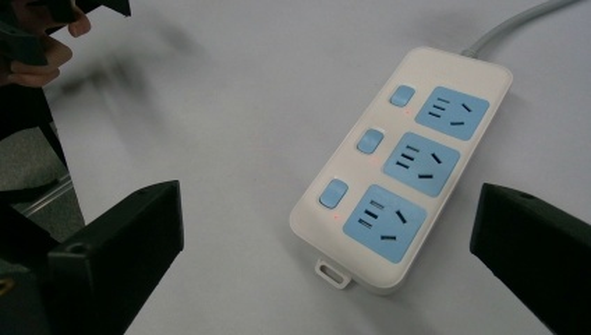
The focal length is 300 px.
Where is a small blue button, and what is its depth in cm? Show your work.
Position in the image: (335, 191)
Edge pixels: (325, 206), (341, 181)
Size in the image = sqrt((341 - 325)^2 + (206 - 181)^2) = 30 px
True size ≈ 1.8 cm
Depth = focal length * true size / size in the image = 300 * 1.8 / 30 = 18.0 cm
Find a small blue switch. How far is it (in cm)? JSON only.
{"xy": [370, 141], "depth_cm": 19.0}
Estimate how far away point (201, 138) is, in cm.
26.7
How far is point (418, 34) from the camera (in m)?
0.268
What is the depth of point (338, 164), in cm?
18.8
